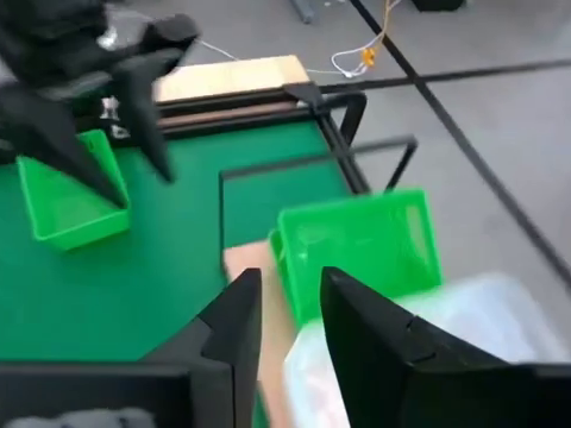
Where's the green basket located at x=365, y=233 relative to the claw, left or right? right
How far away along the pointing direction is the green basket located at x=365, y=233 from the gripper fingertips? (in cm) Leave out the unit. 24.9
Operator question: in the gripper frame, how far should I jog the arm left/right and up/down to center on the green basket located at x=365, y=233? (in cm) 9.8 to the right; 9.1 down
